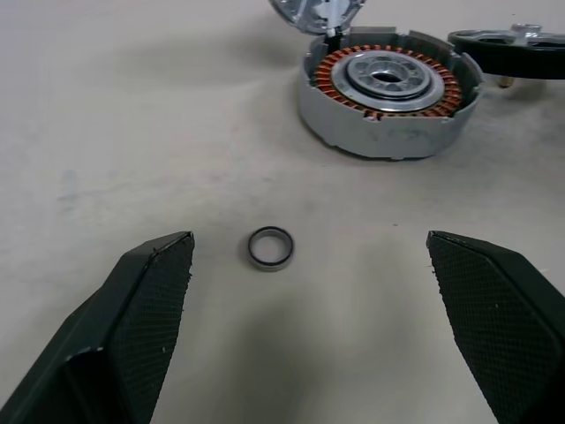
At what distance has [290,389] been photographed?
11.1 cm

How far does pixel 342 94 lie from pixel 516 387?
5.77 inches

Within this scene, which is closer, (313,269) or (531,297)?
(531,297)

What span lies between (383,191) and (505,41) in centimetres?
12.9

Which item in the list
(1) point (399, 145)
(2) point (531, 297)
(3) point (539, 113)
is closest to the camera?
(2) point (531, 297)

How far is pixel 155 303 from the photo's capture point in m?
0.073

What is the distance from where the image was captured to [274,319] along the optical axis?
0.126 m

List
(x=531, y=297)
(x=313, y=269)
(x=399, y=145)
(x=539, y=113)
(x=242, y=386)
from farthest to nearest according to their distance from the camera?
(x=539, y=113) → (x=399, y=145) → (x=313, y=269) → (x=242, y=386) → (x=531, y=297)

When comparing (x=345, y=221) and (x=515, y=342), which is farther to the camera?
(x=345, y=221)

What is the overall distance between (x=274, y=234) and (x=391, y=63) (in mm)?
122

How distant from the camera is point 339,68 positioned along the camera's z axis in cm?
19.0

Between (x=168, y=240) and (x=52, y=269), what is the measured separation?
3.14 inches

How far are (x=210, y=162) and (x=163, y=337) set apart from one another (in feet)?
0.364

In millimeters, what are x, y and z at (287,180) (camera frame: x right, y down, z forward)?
(4, -16, 167)

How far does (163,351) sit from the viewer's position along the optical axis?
7.7cm

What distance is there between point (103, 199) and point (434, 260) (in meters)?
0.141

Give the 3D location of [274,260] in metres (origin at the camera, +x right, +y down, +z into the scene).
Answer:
(-0.001, 0.019, 0.140)

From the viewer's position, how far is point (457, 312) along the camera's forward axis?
0.281 feet

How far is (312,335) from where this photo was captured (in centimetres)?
12.2

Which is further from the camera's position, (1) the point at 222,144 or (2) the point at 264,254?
(1) the point at 222,144

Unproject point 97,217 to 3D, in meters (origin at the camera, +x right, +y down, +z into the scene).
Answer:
(-0.080, 0.002, 0.154)

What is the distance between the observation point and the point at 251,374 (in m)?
0.114

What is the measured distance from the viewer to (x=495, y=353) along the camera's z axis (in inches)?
2.75
